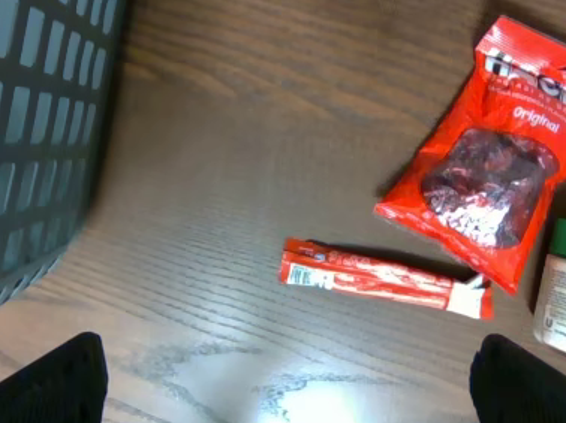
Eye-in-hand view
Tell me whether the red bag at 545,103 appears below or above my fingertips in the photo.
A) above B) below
A)
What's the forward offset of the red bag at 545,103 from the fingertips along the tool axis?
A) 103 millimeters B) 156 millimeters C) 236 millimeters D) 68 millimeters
C)
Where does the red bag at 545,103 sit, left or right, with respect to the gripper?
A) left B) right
B)
